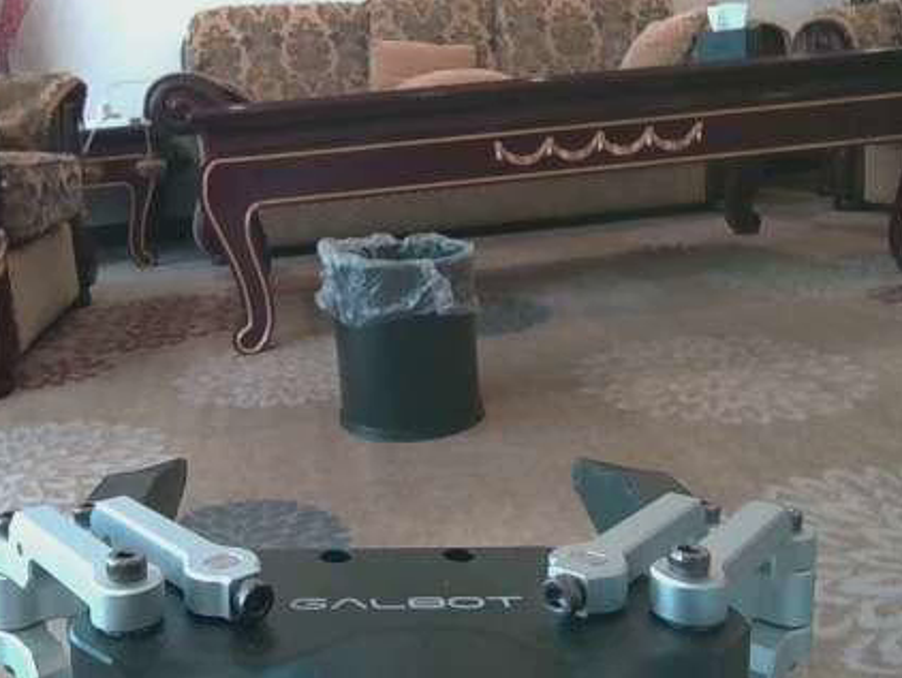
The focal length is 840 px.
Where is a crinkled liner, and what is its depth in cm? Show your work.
Location: (381, 276)
Opposite edges: (321, 285), (470, 268)
Size in pixels = √((470 − 321)² + (285 − 268)²) = 150 px
Real size ≈ 21.8 cm
Depth = focal length × real size ÷ size in pixels = 840 × 21.8 ÷ 150 = 122.1 cm
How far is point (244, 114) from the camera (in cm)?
165.0
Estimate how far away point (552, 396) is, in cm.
135.8
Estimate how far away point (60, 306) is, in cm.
213.2
